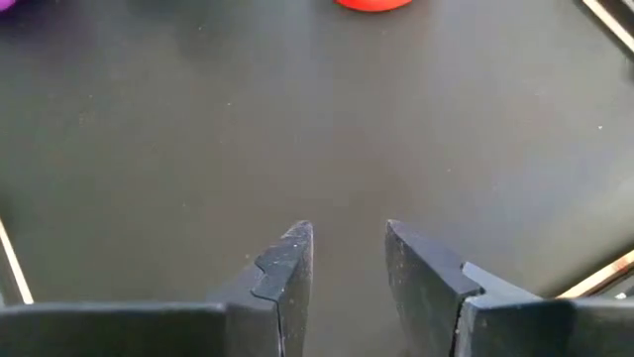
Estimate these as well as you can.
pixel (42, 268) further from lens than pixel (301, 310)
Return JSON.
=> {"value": true}
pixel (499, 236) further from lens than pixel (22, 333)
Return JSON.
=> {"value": true}
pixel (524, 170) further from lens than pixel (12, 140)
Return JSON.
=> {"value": false}
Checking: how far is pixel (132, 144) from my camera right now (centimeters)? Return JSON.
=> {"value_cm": 38.3}
